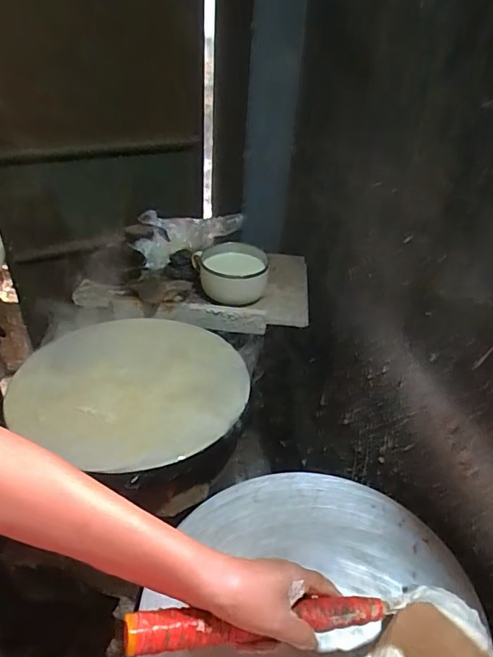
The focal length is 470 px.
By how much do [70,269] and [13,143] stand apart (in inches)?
13.37

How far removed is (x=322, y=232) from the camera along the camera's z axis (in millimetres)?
1244

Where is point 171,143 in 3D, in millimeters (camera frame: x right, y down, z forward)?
(-212, -513, 1433)

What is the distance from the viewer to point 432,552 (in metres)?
0.566

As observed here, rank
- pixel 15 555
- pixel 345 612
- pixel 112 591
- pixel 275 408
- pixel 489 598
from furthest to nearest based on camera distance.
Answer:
pixel 275 408 > pixel 15 555 > pixel 112 591 > pixel 489 598 > pixel 345 612

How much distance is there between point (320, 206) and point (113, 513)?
101.7 centimetres

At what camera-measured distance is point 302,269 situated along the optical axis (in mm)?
1234

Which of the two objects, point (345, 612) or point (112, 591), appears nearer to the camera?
point (345, 612)

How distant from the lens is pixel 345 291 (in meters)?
1.025

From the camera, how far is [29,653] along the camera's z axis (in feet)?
3.768

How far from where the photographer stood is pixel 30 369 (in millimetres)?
800

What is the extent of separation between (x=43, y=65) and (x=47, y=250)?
18.63 inches

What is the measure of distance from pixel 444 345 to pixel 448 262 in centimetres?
12.7

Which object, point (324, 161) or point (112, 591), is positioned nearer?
point (112, 591)

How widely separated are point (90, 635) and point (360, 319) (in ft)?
3.588

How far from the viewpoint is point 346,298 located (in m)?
1.027

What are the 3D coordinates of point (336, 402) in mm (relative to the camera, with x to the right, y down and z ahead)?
(223, 186, 1149)

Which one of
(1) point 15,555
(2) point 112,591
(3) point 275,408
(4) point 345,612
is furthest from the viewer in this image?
(3) point 275,408

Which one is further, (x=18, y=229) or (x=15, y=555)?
(x=18, y=229)

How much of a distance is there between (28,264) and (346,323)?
99.8 cm

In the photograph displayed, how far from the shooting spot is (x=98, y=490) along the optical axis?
35.4 cm

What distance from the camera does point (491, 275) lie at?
2.113 ft

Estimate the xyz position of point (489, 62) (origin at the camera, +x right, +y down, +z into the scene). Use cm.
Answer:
(34.7, -37.3, 71.9)
